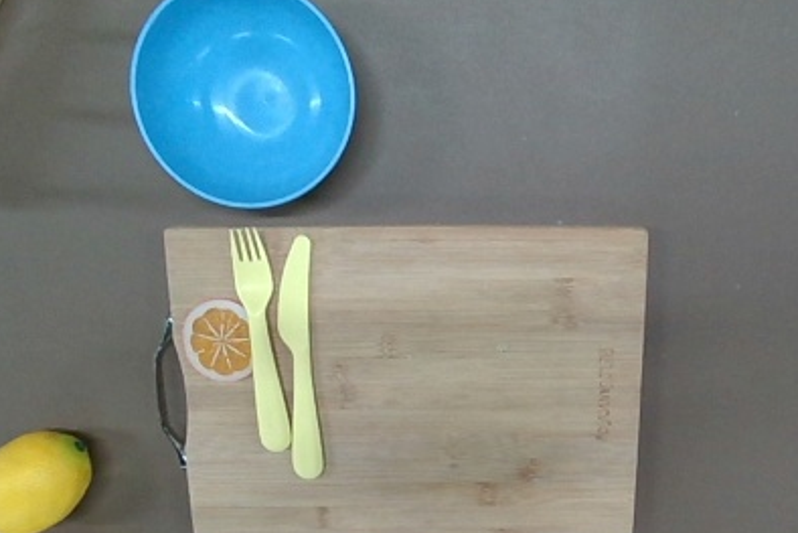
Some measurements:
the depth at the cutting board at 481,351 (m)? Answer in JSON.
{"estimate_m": 0.556}
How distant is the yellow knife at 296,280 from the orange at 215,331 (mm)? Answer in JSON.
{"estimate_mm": 68}
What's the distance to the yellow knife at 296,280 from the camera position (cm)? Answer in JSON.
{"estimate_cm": 54.0}
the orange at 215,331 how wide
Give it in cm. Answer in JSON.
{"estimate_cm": 4.5}
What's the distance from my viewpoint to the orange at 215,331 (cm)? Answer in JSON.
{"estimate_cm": 54.8}
